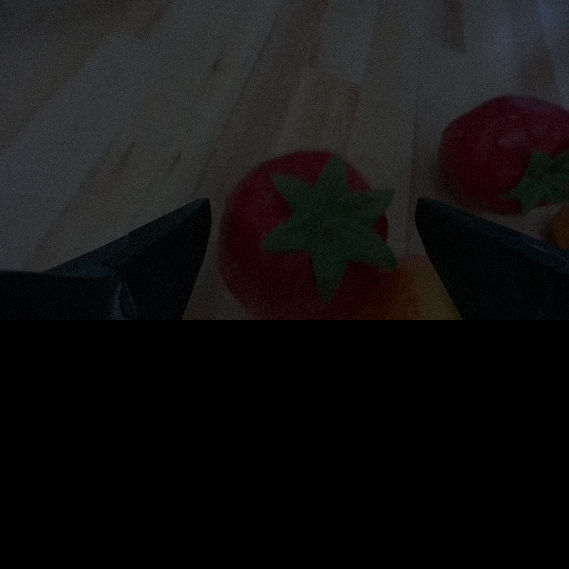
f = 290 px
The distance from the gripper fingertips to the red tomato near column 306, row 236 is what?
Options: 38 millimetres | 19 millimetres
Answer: 19 millimetres
